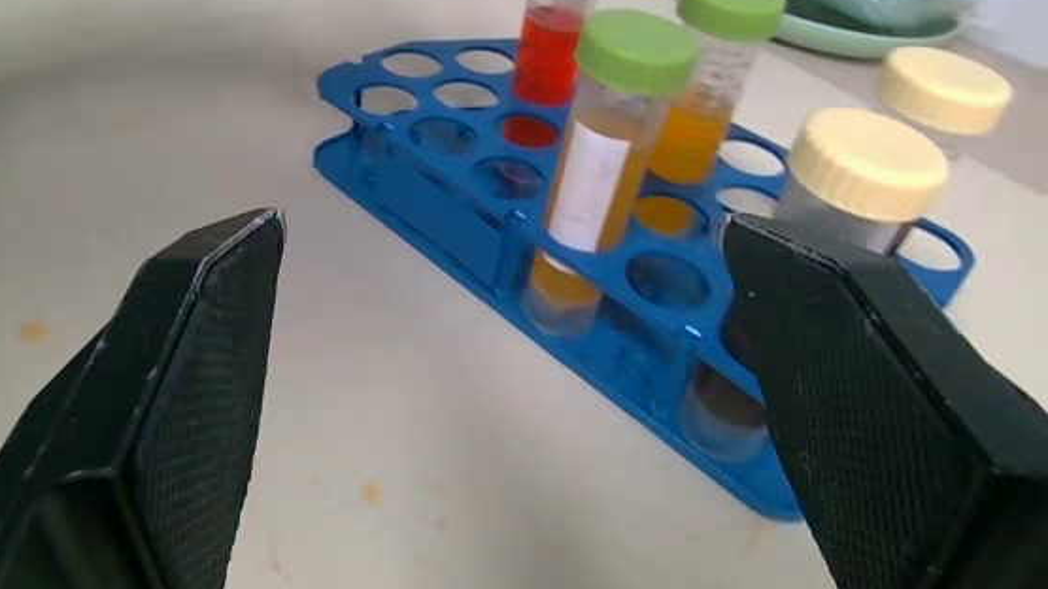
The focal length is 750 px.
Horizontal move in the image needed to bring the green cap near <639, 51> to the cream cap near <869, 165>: right.
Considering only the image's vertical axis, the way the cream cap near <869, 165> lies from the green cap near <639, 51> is down.
